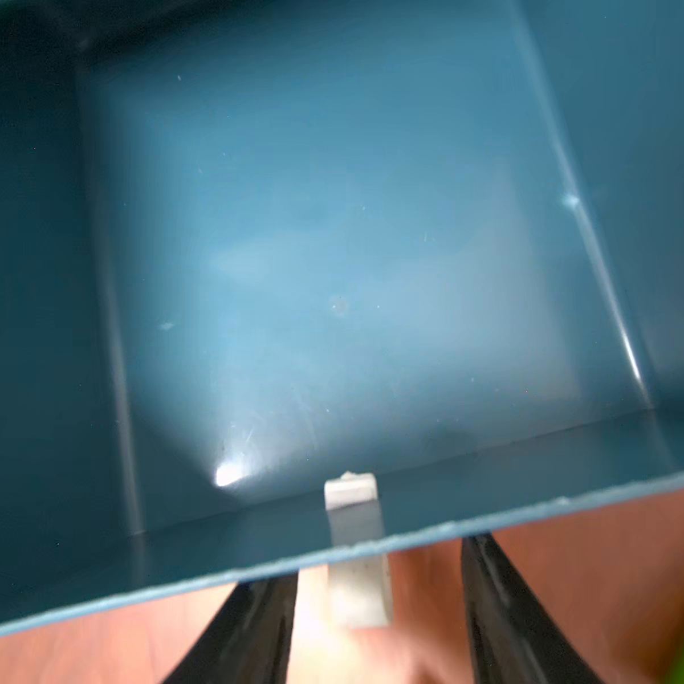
Input: If you want to line up with the drawer at column 1, row 297, is it a left or a right move?
Output: left
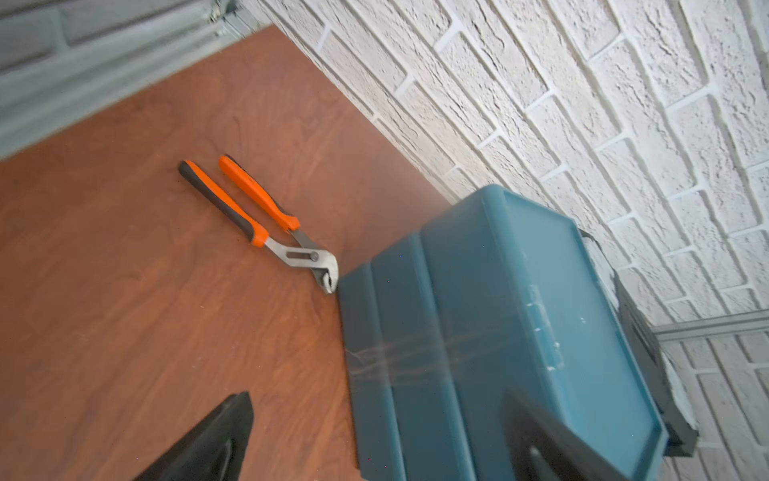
Input: If you want to line up with the orange-handled pliers at column 287, row 253, is it a left or a right move?
Output: left
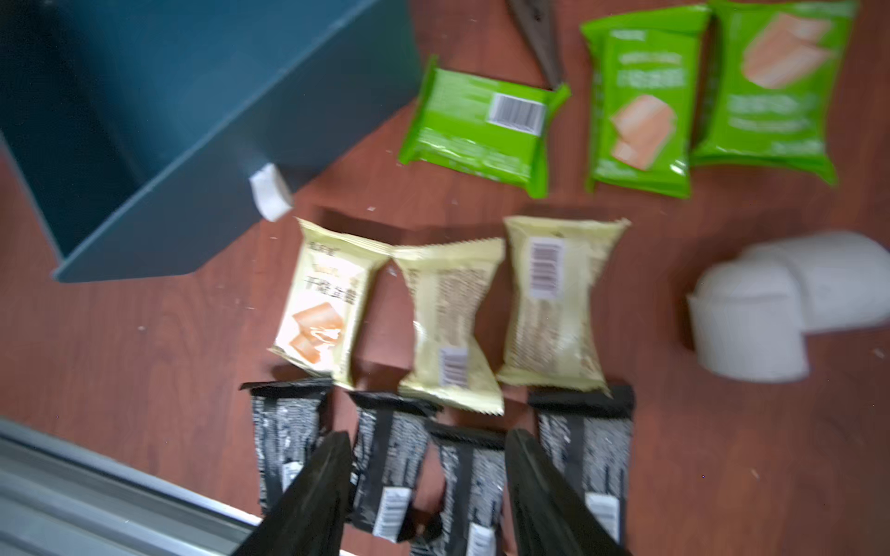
Input: If you want to line up with the white pipe elbow at column 770, row 309, is it a left or a right move?
Output: right
